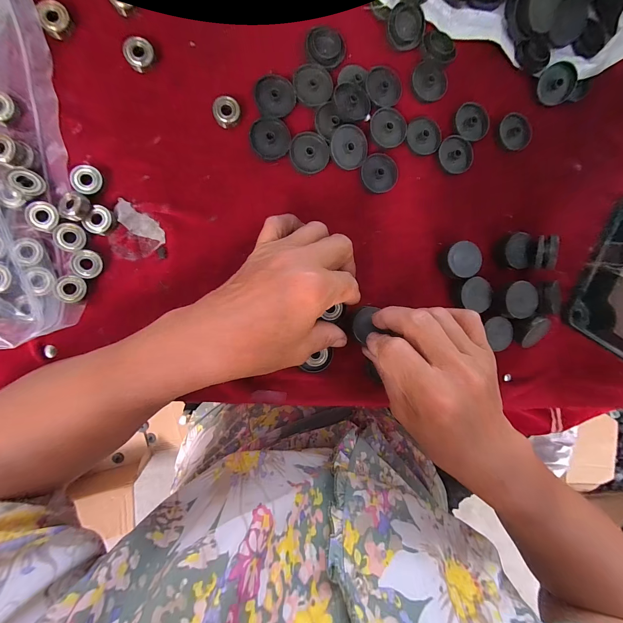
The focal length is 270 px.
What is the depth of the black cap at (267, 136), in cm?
22.7
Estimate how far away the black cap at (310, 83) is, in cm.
22.9
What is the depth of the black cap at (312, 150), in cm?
23.1
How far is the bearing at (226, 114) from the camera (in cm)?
22.1
